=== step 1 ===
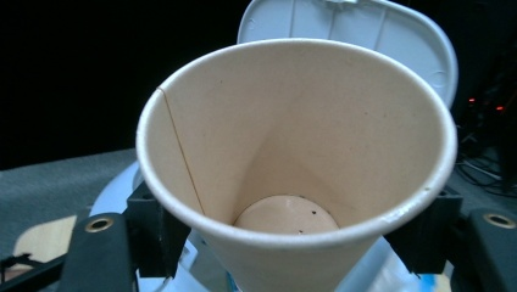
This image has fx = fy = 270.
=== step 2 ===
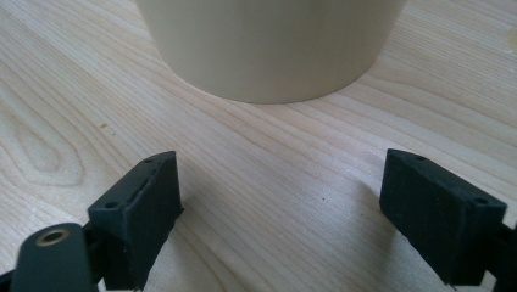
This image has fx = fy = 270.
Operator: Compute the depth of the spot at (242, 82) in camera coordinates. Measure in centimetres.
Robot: 11.5 centimeters
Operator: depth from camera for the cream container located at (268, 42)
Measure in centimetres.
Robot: 9.6 centimeters
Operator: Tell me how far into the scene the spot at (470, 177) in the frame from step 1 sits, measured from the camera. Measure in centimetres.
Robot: 156.0 centimeters
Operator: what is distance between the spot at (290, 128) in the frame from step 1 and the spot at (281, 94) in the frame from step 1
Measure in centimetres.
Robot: 2.0 centimeters
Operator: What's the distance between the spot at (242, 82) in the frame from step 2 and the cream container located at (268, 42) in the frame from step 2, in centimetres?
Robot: 2.4 centimeters
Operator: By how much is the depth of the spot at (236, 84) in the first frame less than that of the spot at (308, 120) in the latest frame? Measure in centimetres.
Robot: 2.6 centimeters
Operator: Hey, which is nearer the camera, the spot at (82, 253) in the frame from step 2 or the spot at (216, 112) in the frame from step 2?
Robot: The spot at (82, 253) in the frame from step 2
